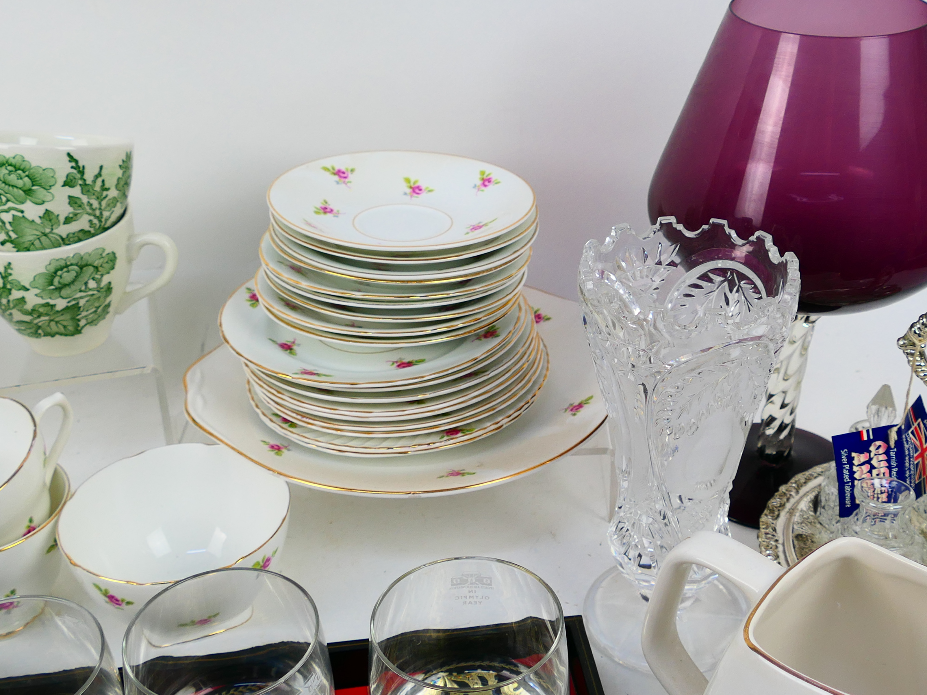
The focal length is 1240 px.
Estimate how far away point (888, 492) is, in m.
0.62
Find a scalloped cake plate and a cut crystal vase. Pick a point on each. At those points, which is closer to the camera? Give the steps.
Scalloped cake plate: pixel (421, 471), depth ~ 67.6 cm
Cut crystal vase: pixel (677, 406), depth ~ 55.5 cm
Depths: 55.5 < 67.6
Answer: cut crystal vase
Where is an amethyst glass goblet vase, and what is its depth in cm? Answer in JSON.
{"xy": [819, 172], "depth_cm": 62.1}
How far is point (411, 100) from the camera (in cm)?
81.1
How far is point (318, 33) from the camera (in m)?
0.78
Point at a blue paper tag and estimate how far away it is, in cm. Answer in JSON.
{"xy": [887, 456], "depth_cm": 63.0}
